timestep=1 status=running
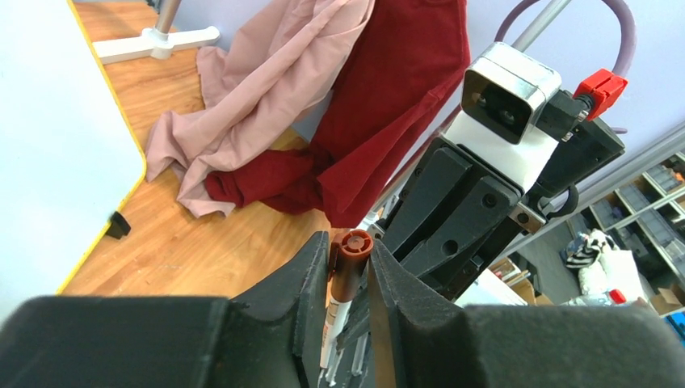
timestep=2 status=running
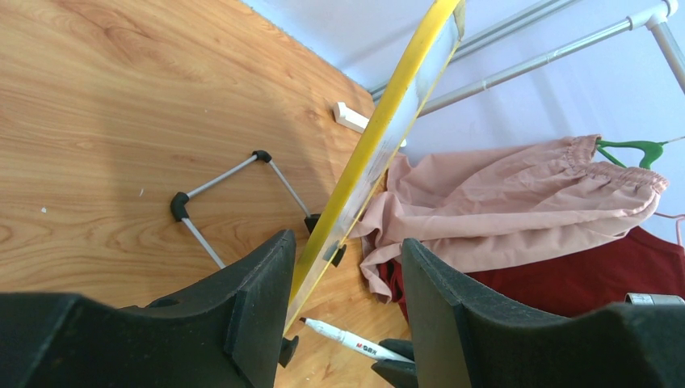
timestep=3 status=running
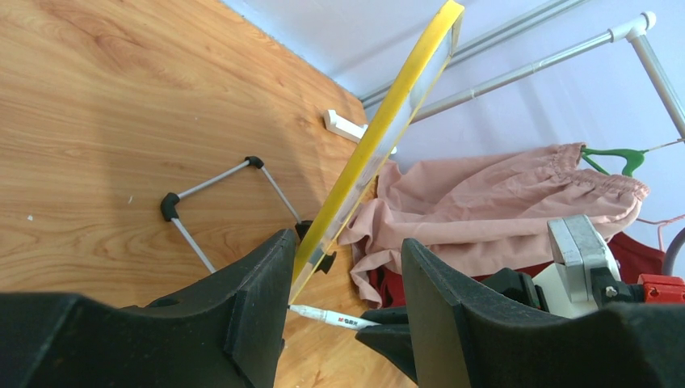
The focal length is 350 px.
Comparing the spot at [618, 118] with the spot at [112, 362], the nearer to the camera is the spot at [112, 362].
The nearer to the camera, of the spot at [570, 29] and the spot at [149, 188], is the spot at [149, 188].
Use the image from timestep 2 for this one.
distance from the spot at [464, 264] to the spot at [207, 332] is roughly 0.487 m
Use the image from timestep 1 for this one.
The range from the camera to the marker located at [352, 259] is 0.132 m.
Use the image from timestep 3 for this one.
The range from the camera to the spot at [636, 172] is 0.704 m.
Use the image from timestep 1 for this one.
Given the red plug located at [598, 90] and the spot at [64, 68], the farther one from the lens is the spot at [64, 68].
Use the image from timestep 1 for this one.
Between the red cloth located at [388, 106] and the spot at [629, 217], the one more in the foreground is the red cloth located at [388, 106].
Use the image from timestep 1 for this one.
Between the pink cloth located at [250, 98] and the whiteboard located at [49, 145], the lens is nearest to the whiteboard.
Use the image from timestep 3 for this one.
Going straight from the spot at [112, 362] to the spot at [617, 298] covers 0.234 m.
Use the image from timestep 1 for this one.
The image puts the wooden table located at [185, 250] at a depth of 0.461 m.
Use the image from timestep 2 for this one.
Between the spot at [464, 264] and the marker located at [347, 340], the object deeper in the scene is the spot at [464, 264].
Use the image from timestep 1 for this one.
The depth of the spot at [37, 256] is 0.306 m.
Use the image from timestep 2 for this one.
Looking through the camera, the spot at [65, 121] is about 0.230 m away.
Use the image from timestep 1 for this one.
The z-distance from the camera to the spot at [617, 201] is 4.700 m.
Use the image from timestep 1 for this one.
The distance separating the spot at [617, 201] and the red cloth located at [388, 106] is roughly 5.533 m.
